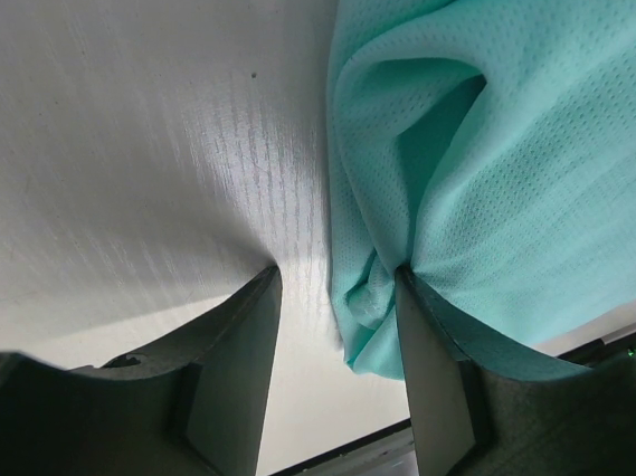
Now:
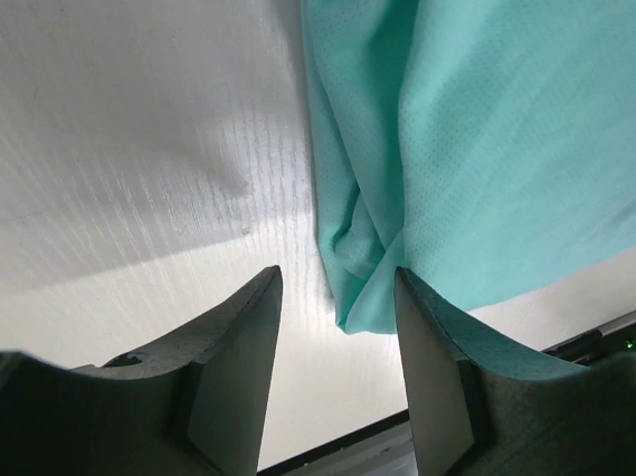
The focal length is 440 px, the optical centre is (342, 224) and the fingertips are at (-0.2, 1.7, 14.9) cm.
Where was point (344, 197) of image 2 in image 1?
[361, 260]
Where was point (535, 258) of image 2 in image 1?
[557, 320]
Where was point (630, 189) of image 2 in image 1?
out of view
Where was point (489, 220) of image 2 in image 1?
[509, 292]
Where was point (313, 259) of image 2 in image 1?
[324, 308]
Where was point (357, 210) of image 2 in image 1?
[375, 274]
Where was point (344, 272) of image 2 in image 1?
[357, 324]
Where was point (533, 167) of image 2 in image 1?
[566, 252]
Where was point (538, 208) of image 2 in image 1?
[566, 284]
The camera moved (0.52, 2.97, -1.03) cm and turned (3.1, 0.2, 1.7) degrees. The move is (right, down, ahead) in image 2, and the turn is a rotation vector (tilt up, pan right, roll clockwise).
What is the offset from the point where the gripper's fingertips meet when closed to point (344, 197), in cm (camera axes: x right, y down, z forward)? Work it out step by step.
Match in image 1: (361, 260)
Lens distortion: small
Without the rotation = (361, 260) rotated by (-3.1, -0.2, -1.7) degrees = (361, 284)
Shift in y = 284 - 197 = 87 px
Pixels from centre = 284 - 224 = 60 px
Depth = (focal length · move down - pixels from centre · move ahead) / shift = (440 · 2.97 - 60 · (-1.03)) / 87 = (1306.8 - (-61.8)) / 87 = 1368.6 / 87 = 15.7 cm
Right of the camera = (x - centre x) · depth / focal length = (344 - 342) · 15.7 / 440 = 0.1 cm
Down from the camera = (y - centre y) · depth / focal length = (197 - 224) · 15.7 / 440 = -1.0 cm
From the fingertips = (right, down, depth) - fingertips = (0.1, -1.0, 15.7) - (-0.2, 1.7, 14.9) = (0.3, -2.7, 0.8) cm
Between the fingers? no
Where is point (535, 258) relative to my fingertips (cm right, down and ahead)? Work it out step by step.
Match in image 1: (557, 320)
Lens distortion: small
Without the rotation = (557, 320) rotated by (-3.1, -0.2, -1.7) degrees = (561, 339)
Shift in y = 339 - 258 = 81 px
Pixels from centre = 339 - 224 = 115 px
Depth = (focal length · move down - pixels from centre · move ahead) / shift = (440 · 2.97 - 115 · (-1.03)) / 81 = (1306.8 - (-118.45)) / 81 = 1425.25 / 81 = 17.6 cm
Right of the camera = (x - centre x) · depth / focal length = (535 - 342) · 17.6 / 440 = 7.7 cm
Down from the camera = (y - centre y) · depth / focal length = (258 - 224) · 17.6 / 440 = 1.4 cm
From the fingertips = (right, down, depth) - fingertips = (7.7, 1.4, 17.6) - (-0.2, 1.7, 14.9) = (7.9, -0.3, 2.7) cm
Between the fingers? no
